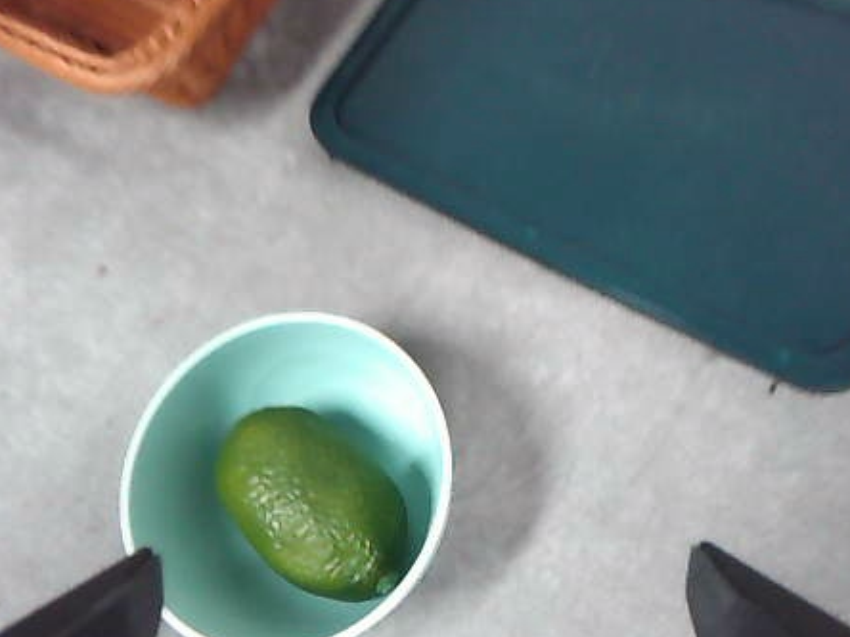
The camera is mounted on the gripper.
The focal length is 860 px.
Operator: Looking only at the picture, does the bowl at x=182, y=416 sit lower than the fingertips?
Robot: no
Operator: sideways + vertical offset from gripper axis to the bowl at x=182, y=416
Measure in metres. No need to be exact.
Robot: left by 0.09 m, down by 0.06 m
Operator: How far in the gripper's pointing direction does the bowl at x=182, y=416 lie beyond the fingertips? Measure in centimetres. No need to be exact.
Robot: 19 cm
